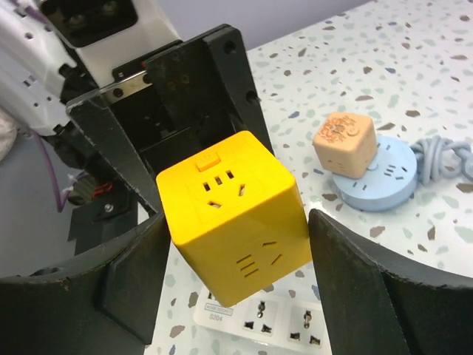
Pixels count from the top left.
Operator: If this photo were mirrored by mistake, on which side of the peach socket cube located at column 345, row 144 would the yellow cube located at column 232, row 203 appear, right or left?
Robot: right
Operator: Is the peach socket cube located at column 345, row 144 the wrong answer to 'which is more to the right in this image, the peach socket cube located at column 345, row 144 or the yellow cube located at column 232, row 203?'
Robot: no
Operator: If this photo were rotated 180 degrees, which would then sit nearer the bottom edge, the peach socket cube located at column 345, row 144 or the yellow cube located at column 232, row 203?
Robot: the peach socket cube
